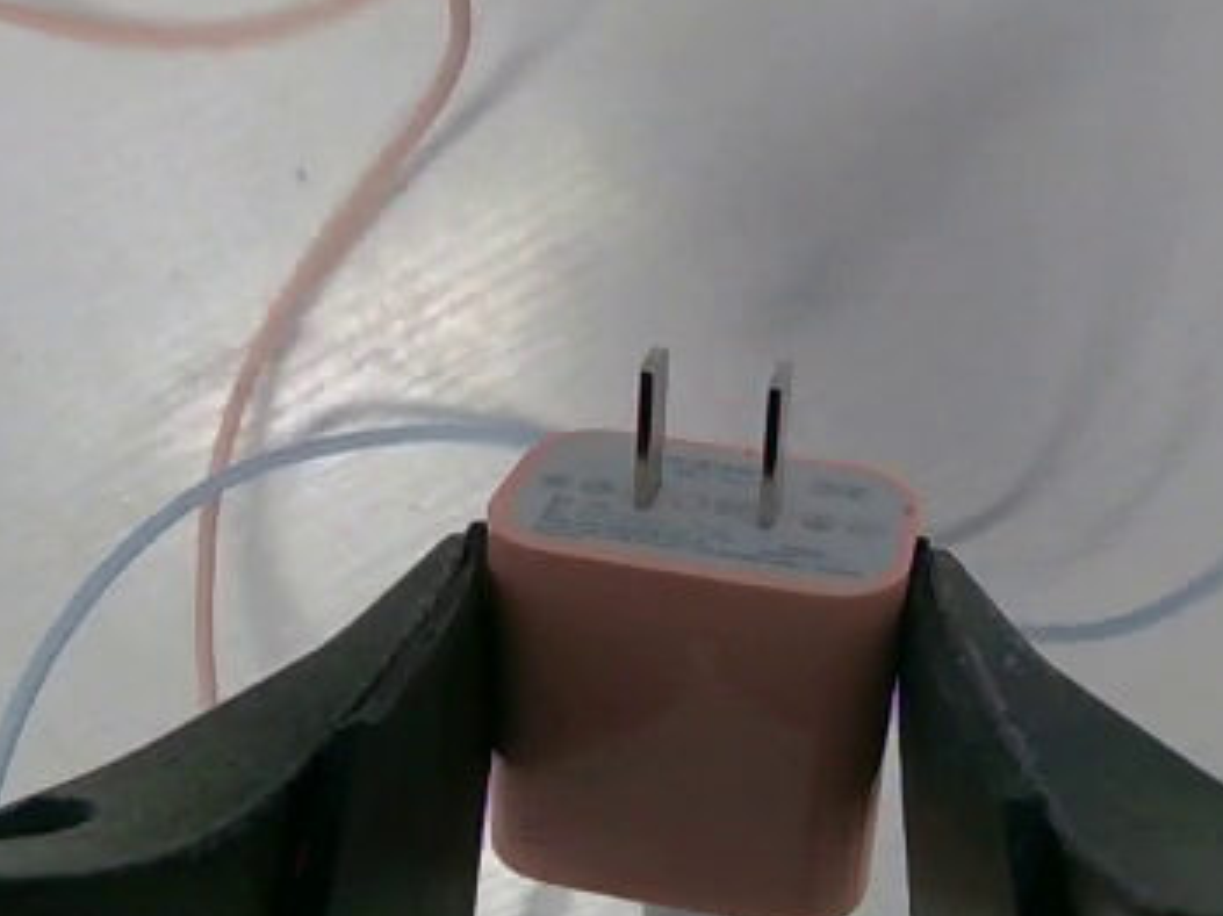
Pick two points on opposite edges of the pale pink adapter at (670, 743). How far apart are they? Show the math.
True span: about 4.8 cm
Edges: (646, 903), (715, 448)
Span in the image = sqrt((715 - 646)^2 + (903 - 448)^2) = 460 px
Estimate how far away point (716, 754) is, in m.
0.134
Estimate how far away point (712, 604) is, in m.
0.127
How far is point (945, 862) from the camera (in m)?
0.107
